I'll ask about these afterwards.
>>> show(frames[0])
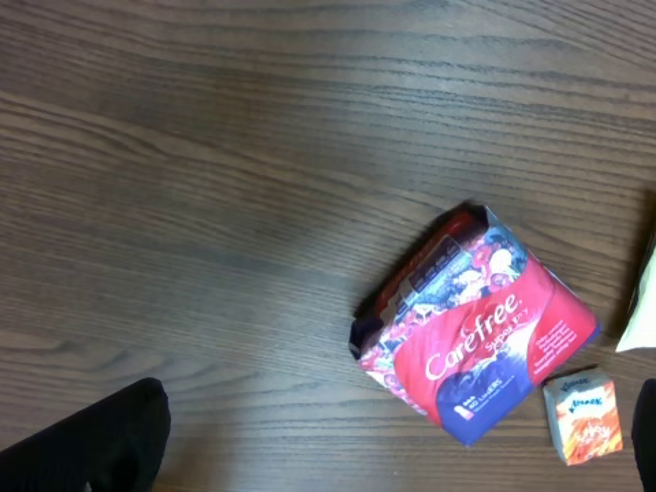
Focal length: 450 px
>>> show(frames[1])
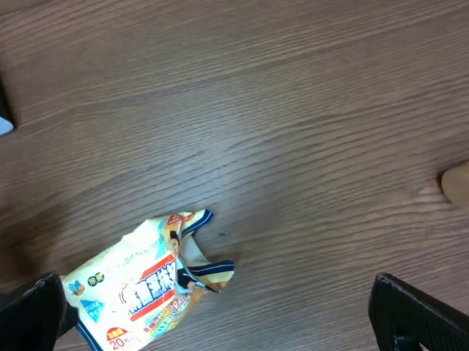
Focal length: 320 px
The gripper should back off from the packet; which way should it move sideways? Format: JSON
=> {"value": "right"}
